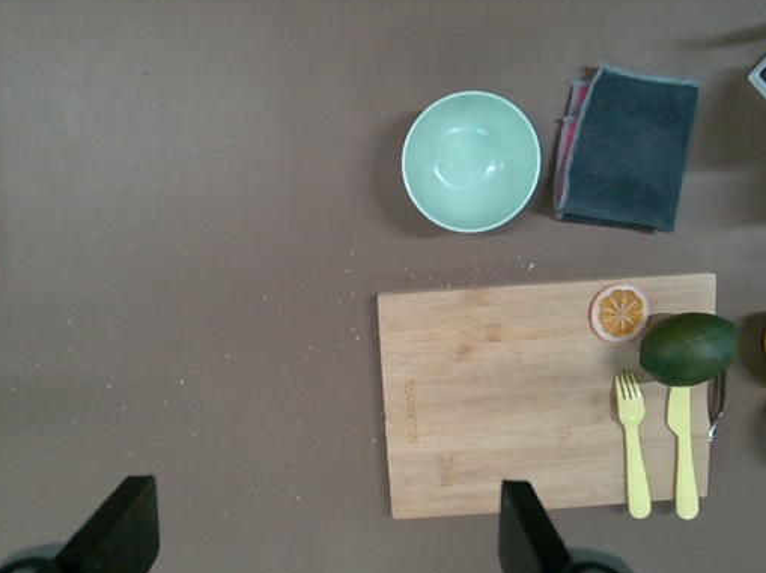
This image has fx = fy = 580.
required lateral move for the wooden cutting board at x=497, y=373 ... right
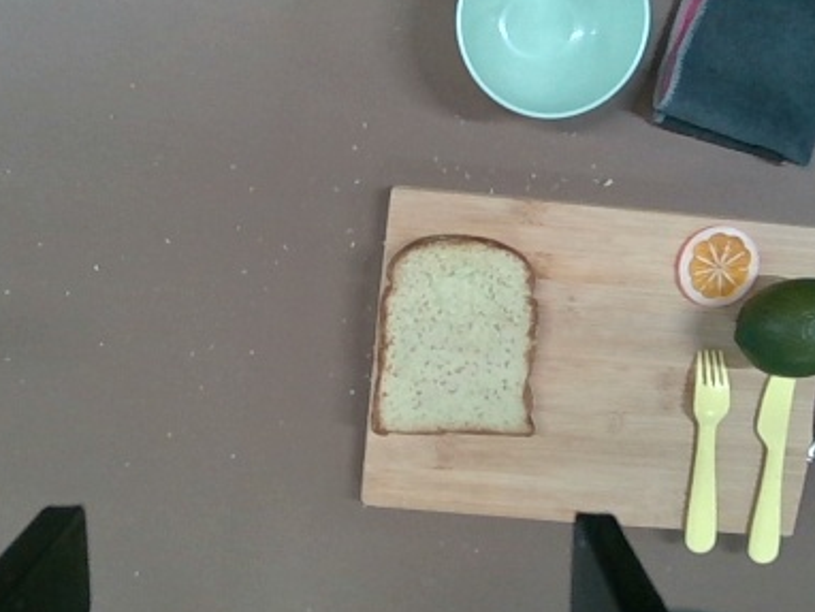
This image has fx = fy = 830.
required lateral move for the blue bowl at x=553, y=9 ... right
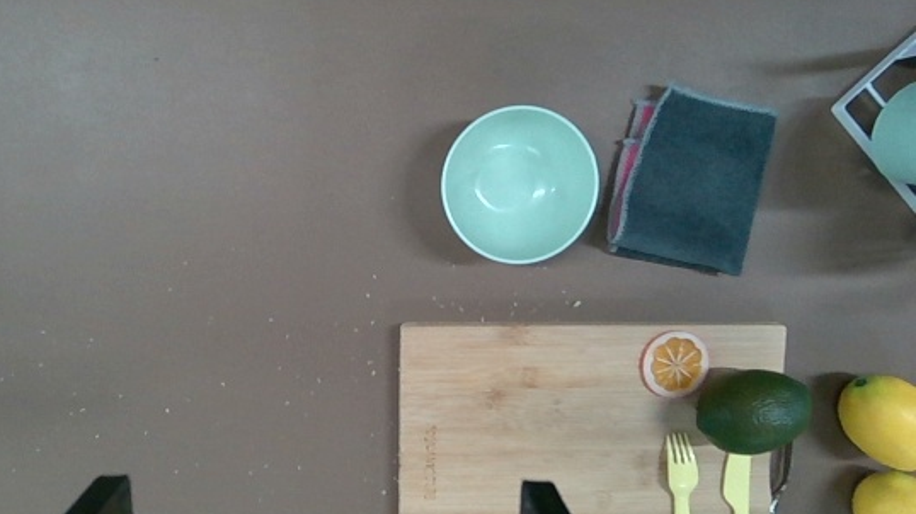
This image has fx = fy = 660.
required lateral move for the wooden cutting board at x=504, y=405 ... right
